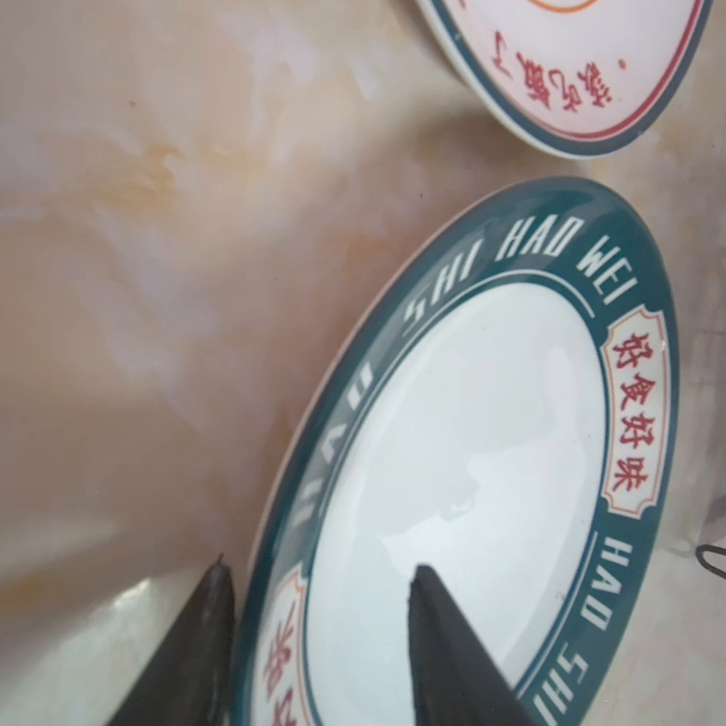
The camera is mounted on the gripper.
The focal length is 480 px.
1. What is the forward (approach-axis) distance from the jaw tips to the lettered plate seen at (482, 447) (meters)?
0.056 m
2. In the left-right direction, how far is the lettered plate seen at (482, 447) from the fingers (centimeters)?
right by 5.3 cm
